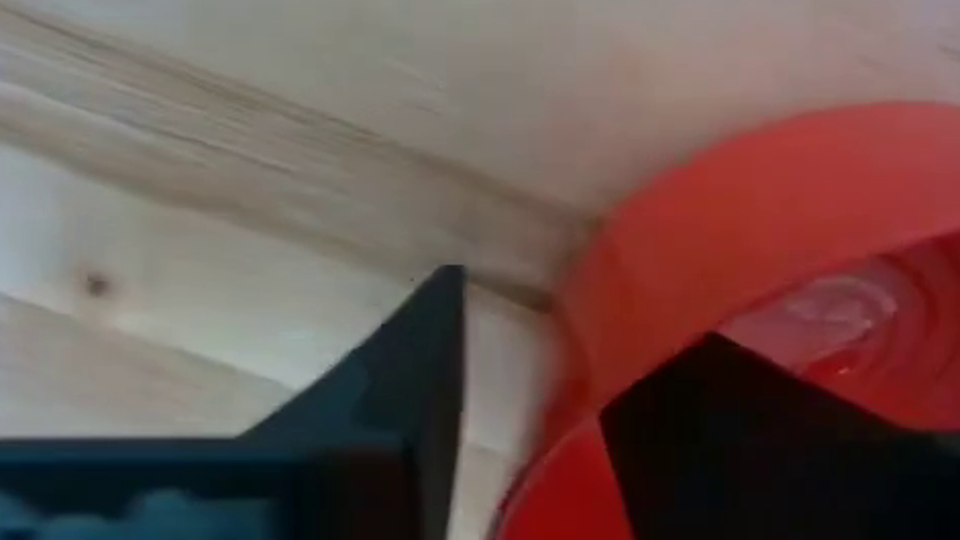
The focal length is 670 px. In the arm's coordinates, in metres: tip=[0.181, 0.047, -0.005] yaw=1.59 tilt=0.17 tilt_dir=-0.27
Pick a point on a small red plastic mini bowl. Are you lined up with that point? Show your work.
Small red plastic mini bowl: pixel (916, 184)
Going straight down, the gripper lands at: (537, 275)
Gap right in the image ≈ 0.045 m
Gap up in the image ≈ 0.030 m
Image right, in the arm's axes = (cos(yaw), sin(yaw)) = (cos(1.59), sin(1.59)) = (-0.019, 1.000)
Image up, in the arm's axes = (-sin(yaw), cos(yaw)) = (-1.000, -0.019)
Move = gap right × image right + gap up × image up = 0.045 × (-0.019, 1.000) + 0.030 × (-1.000, -0.019) = (-0.031, 0.044) m
New position = tip + move = (0.181, 0.047) + (-0.031, 0.044) = (0.150, 0.091) m
Distance to move = √((-0.031)² + 0.044²) = 0.054 m
Lined up (within 0.02 m)? 0.054 ≥ 0.02, so no
